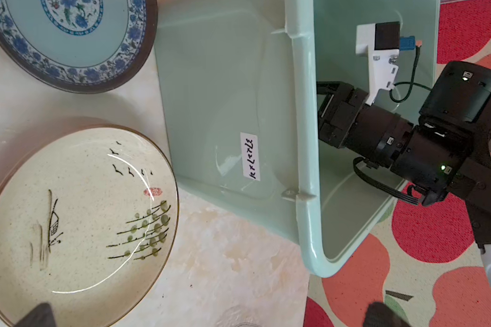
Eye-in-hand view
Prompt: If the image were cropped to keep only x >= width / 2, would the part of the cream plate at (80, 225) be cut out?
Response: yes

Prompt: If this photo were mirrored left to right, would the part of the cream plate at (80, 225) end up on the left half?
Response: no

